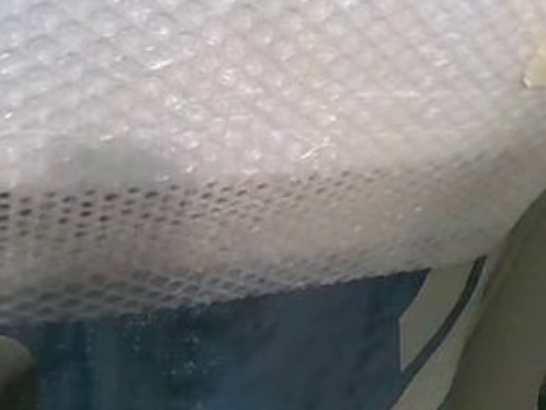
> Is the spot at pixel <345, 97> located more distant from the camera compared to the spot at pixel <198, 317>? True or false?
false
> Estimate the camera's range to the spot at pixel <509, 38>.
Around 30.9 centimetres.
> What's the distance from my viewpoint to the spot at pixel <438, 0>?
Maybe 27.9 centimetres.
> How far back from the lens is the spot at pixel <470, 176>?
About 36.1 centimetres.
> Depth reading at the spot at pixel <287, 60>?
I'd say 25.9 centimetres.
